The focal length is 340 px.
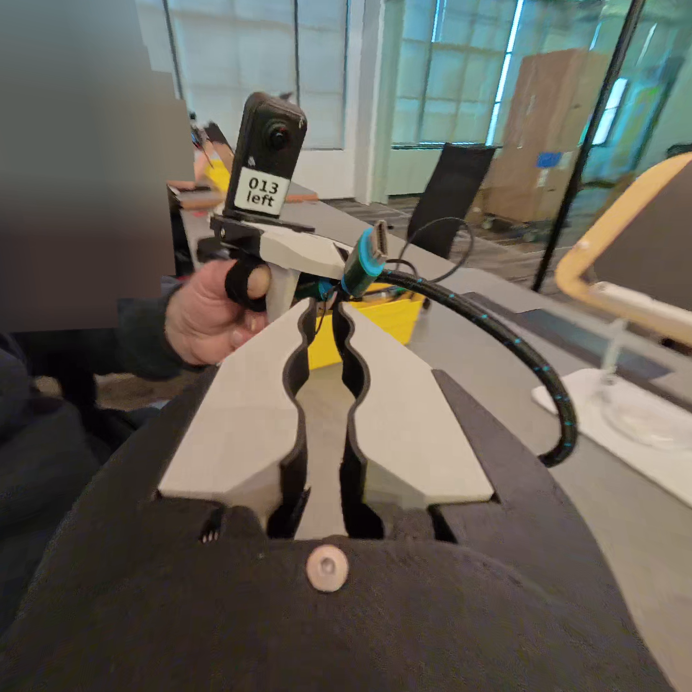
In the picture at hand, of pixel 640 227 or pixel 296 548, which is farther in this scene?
pixel 640 227

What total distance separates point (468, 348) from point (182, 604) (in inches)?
25.35

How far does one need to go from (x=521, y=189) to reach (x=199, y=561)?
4.376 m

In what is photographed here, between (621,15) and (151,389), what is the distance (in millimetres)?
4972

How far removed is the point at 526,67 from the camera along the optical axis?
333.0 cm

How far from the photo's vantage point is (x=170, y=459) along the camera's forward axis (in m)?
0.068

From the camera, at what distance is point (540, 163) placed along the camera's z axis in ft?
11.167

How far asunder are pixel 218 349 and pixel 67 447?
132 mm

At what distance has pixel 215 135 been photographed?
1.335 m

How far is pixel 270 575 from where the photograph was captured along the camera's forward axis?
0.161 ft

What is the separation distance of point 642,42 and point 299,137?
18.624 feet

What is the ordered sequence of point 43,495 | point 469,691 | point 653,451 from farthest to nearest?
point 653,451 > point 43,495 > point 469,691

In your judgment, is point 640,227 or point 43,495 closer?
point 43,495

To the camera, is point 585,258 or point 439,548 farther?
point 585,258

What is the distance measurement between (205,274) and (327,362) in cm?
35.5

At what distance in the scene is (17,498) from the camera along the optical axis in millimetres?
190

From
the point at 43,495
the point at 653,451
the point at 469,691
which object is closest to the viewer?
the point at 469,691

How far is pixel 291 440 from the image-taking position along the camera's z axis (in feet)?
0.242

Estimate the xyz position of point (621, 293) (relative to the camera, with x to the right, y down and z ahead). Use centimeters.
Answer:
(32.3, -6.3, 42.1)

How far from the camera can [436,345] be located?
2.129 feet

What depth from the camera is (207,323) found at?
0.252 metres

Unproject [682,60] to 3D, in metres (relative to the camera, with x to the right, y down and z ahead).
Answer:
(3.391, -2.916, 3.585)

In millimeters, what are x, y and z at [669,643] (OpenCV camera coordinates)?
(249, 231, 288)
